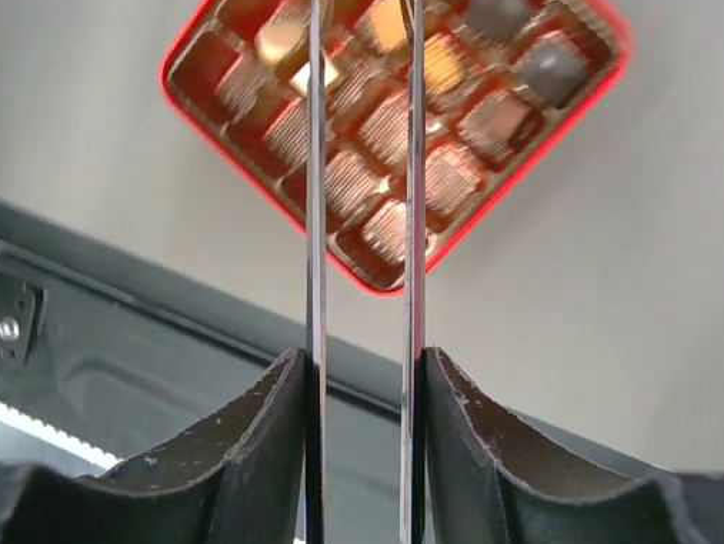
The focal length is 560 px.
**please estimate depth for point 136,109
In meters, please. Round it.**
I'd say 0.38 meters.

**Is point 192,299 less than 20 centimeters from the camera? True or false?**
false

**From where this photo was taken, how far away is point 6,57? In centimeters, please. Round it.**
About 39 centimeters.

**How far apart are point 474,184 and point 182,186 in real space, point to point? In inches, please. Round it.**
Just about 8 inches.

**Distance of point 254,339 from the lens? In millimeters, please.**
Somewhere near 396 millimeters.

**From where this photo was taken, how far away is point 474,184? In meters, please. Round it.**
0.32 meters or so.

